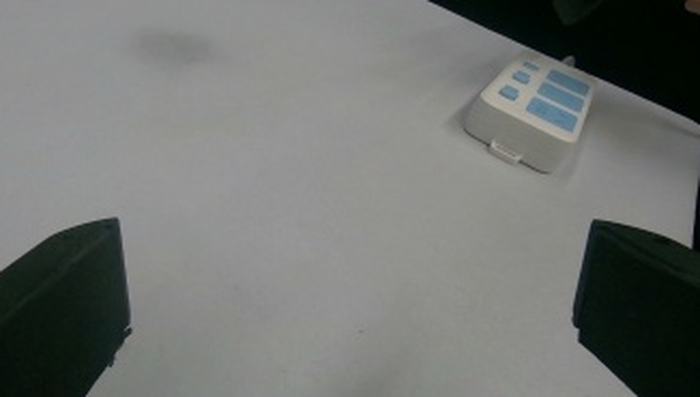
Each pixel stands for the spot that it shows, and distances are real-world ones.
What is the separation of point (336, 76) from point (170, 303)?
0.790 feet

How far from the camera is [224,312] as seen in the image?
17.6 cm

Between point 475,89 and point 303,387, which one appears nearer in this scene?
point 303,387

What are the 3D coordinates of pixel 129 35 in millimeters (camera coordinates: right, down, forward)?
(-155, -115, 315)

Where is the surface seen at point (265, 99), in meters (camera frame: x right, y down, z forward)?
(-0.056, -0.065, 0.304)

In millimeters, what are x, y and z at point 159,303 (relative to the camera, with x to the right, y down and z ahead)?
(-72, 40, 170)

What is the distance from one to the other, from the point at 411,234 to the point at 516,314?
2.43 inches

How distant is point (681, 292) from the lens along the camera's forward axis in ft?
0.254

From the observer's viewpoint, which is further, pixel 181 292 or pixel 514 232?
pixel 514 232

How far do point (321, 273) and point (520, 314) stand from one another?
97 millimetres

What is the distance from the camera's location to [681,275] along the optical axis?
0.254 ft

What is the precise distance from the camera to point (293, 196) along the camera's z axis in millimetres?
240

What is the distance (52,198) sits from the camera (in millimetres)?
190

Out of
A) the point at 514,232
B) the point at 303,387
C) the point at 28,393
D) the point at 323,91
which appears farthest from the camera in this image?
the point at 323,91

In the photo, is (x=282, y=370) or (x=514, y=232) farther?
(x=514, y=232)

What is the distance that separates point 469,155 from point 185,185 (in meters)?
0.193

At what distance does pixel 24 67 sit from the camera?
254mm

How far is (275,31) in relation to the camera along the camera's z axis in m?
0.395

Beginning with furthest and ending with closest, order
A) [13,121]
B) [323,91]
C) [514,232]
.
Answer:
[323,91]
[514,232]
[13,121]

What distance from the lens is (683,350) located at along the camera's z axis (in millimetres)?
77

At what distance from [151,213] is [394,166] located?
0.148 meters

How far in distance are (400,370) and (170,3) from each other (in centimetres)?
34.3

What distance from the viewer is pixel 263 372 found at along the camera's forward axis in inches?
6.39
